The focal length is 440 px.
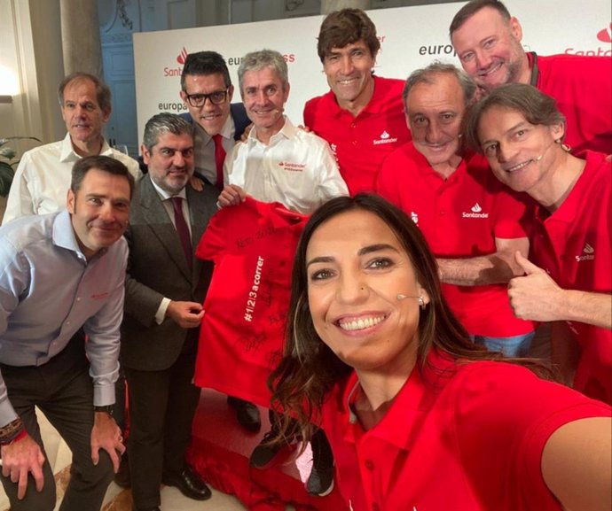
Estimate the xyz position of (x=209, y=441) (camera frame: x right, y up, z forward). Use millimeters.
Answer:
(-477, -923, 2166)

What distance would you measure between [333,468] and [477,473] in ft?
3.24

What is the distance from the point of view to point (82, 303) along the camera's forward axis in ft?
5.13

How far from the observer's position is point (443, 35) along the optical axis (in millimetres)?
1899

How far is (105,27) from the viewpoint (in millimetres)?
3424

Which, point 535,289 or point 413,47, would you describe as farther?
point 413,47

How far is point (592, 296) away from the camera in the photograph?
1.08 metres

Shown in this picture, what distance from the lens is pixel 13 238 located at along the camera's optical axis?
1.39m

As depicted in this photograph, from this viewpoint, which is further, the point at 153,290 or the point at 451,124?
the point at 153,290

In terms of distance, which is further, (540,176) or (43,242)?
(43,242)

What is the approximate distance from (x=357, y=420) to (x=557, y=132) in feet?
2.85

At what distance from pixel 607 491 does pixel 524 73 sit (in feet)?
3.62

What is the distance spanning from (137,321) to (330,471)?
974 mm

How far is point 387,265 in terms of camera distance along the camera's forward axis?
86 centimetres

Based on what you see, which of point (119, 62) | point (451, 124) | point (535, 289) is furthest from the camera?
point (119, 62)

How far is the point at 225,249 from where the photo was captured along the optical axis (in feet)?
5.71

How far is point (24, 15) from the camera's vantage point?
324 cm

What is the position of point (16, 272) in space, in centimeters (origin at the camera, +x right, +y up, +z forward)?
(-92, -5, 138)

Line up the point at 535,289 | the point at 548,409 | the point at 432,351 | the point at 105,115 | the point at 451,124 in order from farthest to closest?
1. the point at 105,115
2. the point at 451,124
3. the point at 535,289
4. the point at 432,351
5. the point at 548,409

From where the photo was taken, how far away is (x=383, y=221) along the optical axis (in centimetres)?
91

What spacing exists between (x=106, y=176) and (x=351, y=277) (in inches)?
40.7

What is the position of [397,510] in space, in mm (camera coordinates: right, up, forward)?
(170, -472, 807)

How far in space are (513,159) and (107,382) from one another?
1593mm
